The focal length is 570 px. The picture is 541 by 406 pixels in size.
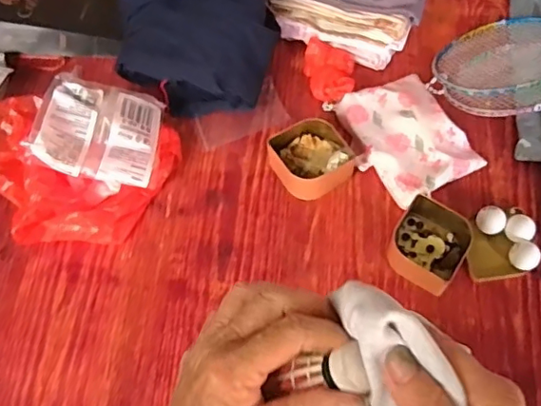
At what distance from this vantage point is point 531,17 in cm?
95.8

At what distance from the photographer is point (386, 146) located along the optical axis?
0.847 metres

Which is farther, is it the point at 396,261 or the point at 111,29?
the point at 111,29

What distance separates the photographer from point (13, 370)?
76.9 centimetres

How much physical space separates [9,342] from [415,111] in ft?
2.187

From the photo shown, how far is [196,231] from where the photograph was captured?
844 mm

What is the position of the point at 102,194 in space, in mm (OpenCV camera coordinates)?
(-251, -13, 860)

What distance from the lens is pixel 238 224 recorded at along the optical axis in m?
0.844

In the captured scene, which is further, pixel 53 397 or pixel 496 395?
pixel 53 397

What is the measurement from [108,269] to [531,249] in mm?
588

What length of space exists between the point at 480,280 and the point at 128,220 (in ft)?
1.670

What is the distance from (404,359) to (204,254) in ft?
1.888

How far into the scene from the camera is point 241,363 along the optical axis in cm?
27.9

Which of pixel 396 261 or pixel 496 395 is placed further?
pixel 396 261

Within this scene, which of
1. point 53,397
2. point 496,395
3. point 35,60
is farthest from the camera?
point 35,60

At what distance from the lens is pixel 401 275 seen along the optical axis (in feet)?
2.613

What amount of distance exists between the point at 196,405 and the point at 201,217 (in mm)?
582

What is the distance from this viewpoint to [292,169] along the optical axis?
0.846 m

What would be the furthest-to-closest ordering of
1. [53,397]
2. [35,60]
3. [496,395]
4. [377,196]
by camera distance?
[35,60] → [377,196] → [53,397] → [496,395]

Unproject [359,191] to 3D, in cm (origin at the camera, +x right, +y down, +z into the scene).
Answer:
(13.5, -1.7, 85.5)

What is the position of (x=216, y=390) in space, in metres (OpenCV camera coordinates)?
(-0.026, 0.091, 0.277)

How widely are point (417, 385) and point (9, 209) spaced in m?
0.764

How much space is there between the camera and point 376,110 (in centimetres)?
87.6
